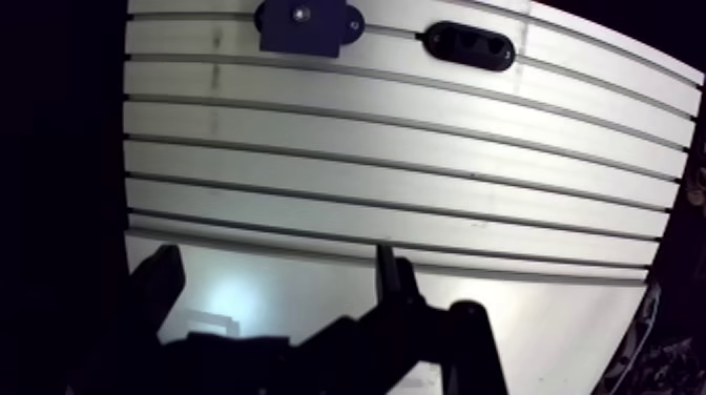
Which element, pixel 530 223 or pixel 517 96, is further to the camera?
pixel 530 223

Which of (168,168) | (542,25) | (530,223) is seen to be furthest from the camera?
(530,223)

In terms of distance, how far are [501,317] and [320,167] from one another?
32.9cm

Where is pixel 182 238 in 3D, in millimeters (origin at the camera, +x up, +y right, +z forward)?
(-40, -215, 490)

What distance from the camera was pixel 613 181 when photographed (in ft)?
1.53

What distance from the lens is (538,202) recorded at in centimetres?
47.9

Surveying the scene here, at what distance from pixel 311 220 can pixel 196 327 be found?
0.24m

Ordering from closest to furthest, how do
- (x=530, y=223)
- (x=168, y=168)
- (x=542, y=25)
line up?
(x=542, y=25) → (x=168, y=168) → (x=530, y=223)

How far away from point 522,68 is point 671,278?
2.09m

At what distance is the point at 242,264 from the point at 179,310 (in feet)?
0.43

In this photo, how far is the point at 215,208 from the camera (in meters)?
0.48

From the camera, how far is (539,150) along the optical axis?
17.91 inches

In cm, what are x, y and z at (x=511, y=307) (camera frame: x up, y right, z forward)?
(-14.0, 22.9, 52.5)

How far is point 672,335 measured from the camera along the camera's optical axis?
5.913 ft

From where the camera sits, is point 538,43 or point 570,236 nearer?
point 538,43

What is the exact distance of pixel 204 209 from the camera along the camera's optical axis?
18.92 inches

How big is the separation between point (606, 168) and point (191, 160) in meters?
0.54

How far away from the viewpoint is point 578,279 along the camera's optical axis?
0.52 metres

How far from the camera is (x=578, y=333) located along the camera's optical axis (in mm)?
545

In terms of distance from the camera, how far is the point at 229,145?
1.501ft

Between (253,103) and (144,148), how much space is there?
0.502 feet

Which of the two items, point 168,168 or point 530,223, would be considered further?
point 530,223

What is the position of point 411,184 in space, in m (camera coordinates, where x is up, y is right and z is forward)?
(0.028, 0.073, 0.470)
